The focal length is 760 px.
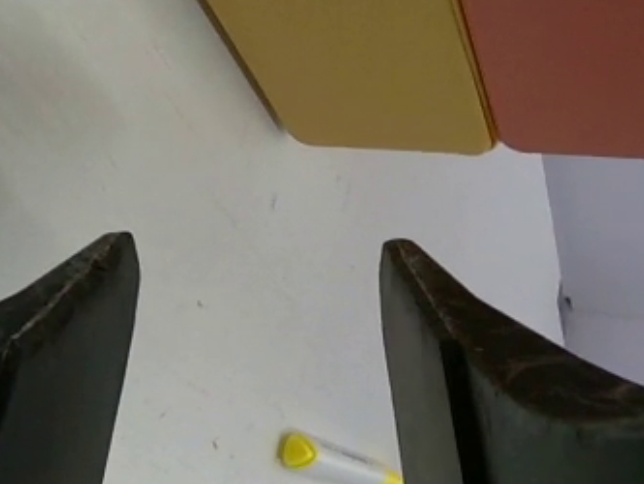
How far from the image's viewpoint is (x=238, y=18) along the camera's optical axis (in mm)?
213

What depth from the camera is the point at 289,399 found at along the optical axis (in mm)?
290

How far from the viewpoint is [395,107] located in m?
0.23

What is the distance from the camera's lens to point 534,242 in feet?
2.48

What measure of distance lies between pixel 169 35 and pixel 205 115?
0.093 ft

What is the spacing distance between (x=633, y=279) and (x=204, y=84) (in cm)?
87.3

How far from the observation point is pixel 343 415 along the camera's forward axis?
0.34 meters

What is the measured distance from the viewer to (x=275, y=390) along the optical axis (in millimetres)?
279

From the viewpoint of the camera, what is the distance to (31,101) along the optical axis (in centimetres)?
16.3

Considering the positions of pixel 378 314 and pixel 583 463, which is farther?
pixel 378 314

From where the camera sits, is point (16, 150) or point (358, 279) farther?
point (358, 279)

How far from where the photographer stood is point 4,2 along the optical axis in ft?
0.50

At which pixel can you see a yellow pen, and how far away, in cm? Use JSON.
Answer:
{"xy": [339, 459], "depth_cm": 33.4}

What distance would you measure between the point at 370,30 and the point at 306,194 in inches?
3.87

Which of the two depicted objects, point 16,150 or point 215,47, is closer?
point 16,150

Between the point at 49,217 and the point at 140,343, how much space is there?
0.05 metres

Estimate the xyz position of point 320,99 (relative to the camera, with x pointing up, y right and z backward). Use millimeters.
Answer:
(45, -1, -238)

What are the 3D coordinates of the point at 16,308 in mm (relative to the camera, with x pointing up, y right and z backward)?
(-9, -41, -102)
